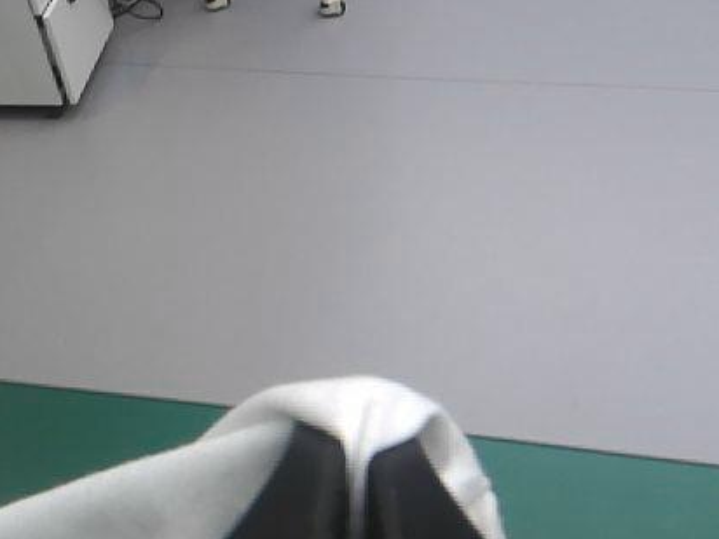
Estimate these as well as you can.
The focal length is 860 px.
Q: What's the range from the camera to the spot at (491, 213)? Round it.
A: 69 in
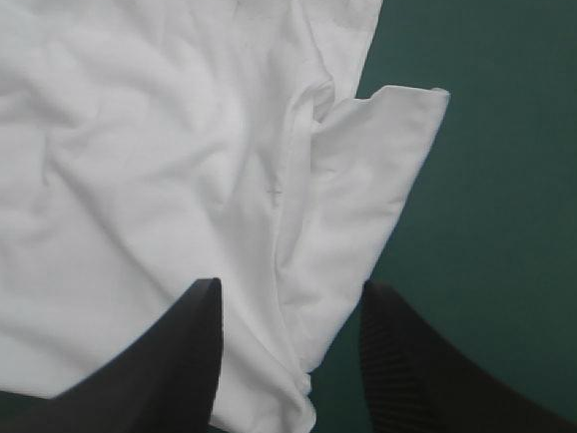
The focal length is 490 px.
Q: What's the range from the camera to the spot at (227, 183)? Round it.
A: 12 in
